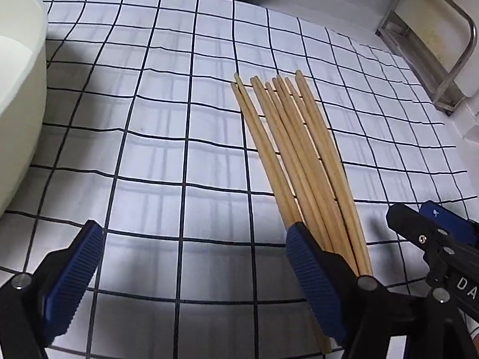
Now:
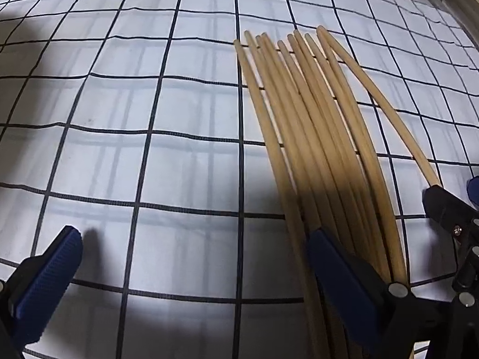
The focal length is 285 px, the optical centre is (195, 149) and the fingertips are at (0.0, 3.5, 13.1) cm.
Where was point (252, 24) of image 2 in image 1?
[247, 68]
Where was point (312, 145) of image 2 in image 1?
[290, 153]
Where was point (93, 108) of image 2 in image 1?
[143, 120]
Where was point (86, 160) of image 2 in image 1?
[143, 157]
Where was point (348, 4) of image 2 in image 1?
[317, 53]
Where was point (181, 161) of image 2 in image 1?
[209, 159]
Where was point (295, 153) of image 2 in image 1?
[281, 159]
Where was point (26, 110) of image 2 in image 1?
[85, 117]
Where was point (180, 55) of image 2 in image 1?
[200, 88]
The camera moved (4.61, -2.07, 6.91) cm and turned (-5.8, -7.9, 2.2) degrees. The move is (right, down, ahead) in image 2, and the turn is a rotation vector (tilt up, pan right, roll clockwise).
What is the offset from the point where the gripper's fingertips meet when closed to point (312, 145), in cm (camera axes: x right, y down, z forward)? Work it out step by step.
Same point in image 1: (290, 153)
Lens distortion: small
With the camera's turn undone = (290, 153) rotated by (5.8, 7.9, -2.2) degrees = (336, 119)
Parallax in y = 119 − 145 = -26 px
Pixels from centre = 119 − 149 = -30 px
Depth = (focal length × move down − pixels from centre × move ahead) ÷ parallax = (285 × (-2.07) − (-30) × 6.91) ÷ (-26) = (-589.95 − (-207.3)) ÷ (-26) = -382.65 ÷ (-26) = 14.7 cm
Right of the camera ≈ 6.4 cm
Down from the camera ≈ -0.2 cm
Offset = (right, down, depth) − fingertips = (6.4, -0.2, 14.7) − (0.0, 3.5, 13.1) = (6.4, -3.7, 1.6) cm
Would the fingertips close on that exact spot? no
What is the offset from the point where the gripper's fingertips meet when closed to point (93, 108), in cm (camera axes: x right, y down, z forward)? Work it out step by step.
Same point in image 1: (143, 120)
Lens distortion: small
With the camera's turn undone = (143, 120) rotated by (5.8, 7.9, -2.2) degrees = (181, 92)
Parallax in x = 181 − 93 = 88 px
Pixels from centre = 181 − 195 = -14 px
Depth = (focal length × move right − pixels from centre × move ahead) ÷ parallax = (285 × 4.61 − (-14) × 6.91) ÷ 88 = (1313.85 − (-96.74)) ÷ 88 = 1410.59 ÷ 88 = 16.0 cm
Right of the camera ≈ -6.0 cm
Down from the camera ≈ -2.5 cm
Offset = (right, down, depth) − fingertips = (-6.0, -2.5, 16.0) − (0.0, 3.5, 13.1) = (-6.0, -6.0, 2.9) cm
Would the fingertips close on that exact spot? no
